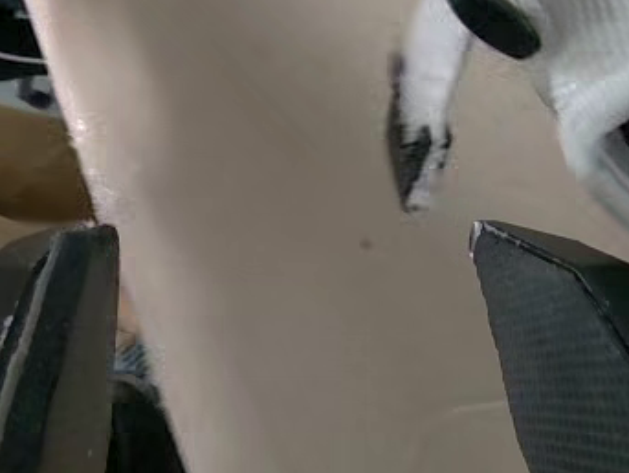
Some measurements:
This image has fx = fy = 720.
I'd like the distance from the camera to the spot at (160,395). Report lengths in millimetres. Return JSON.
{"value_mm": 227}
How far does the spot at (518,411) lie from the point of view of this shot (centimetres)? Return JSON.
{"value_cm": 9.5}
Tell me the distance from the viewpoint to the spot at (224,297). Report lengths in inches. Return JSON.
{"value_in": 8.5}
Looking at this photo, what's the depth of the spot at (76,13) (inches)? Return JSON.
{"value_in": 12.5}
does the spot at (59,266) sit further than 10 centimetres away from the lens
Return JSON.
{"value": false}
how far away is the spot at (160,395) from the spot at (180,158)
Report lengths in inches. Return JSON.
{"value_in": 3.1}
